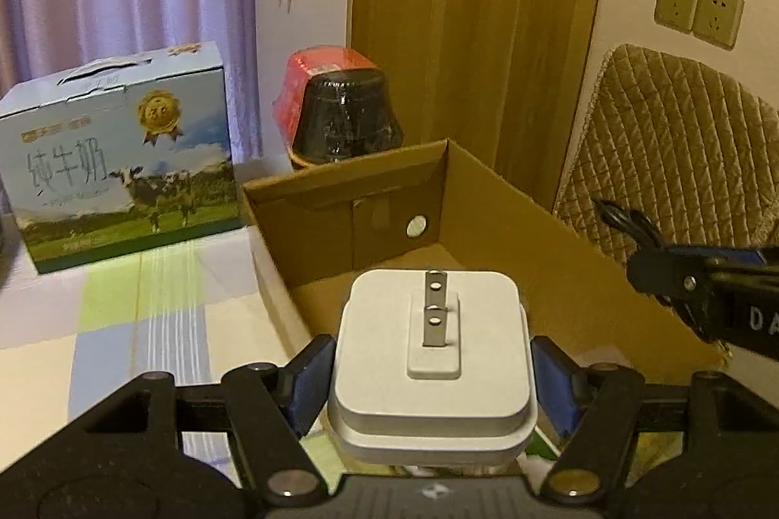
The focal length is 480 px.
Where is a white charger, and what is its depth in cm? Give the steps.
Pixel: (434, 366)
Endpoints: (334, 366), (532, 370)
Apparent size = √((532 - 334)² + (370 - 366)²) = 198 px
Actual size ≈ 5.5 cm
Depth = focal length · actual size / apparent size = 480 · 5.5 / 198 = 13.3 cm
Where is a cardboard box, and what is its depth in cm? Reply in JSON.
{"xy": [112, 154], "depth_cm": 41.1}
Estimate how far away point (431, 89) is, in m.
0.77
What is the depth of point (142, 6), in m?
1.06
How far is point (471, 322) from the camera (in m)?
0.14
